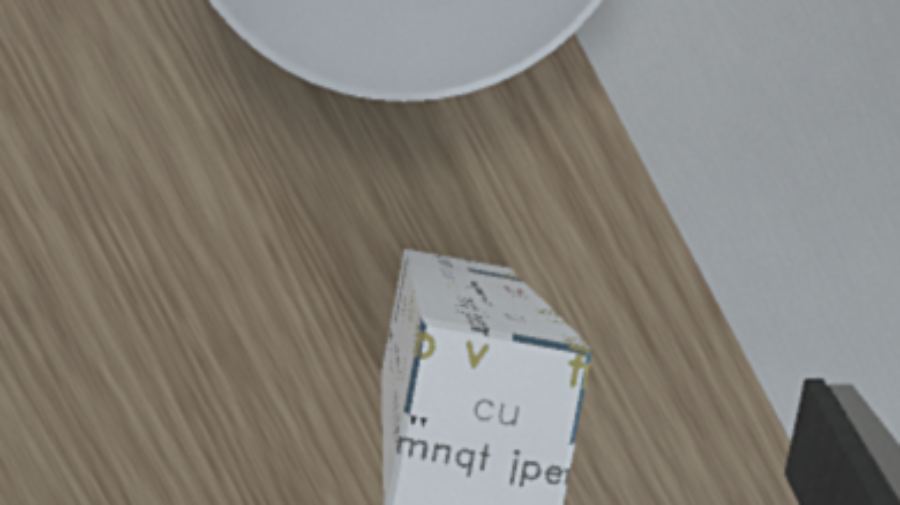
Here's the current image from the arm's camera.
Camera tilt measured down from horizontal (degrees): 83 degrees
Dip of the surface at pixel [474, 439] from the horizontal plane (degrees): 0 degrees
